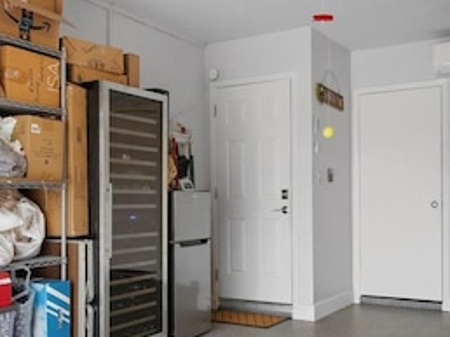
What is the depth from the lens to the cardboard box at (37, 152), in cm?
314.9
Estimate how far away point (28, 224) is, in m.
3.193
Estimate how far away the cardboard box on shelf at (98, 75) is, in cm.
349.2
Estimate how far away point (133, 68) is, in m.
3.844
